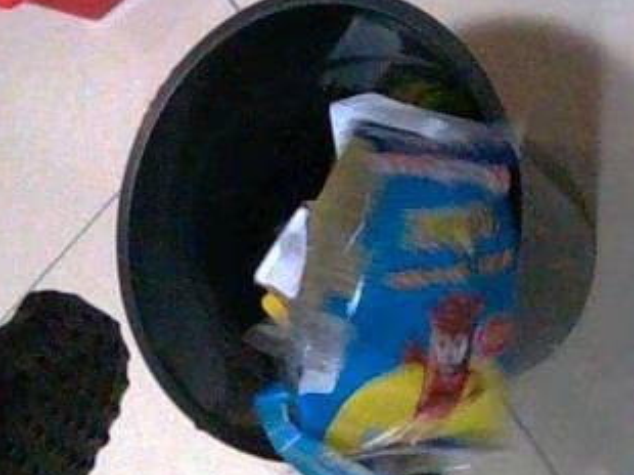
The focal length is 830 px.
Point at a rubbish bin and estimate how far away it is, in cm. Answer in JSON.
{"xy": [197, 177], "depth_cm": 53.9}
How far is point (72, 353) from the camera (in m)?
0.087
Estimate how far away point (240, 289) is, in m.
0.556
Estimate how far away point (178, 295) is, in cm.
52.4
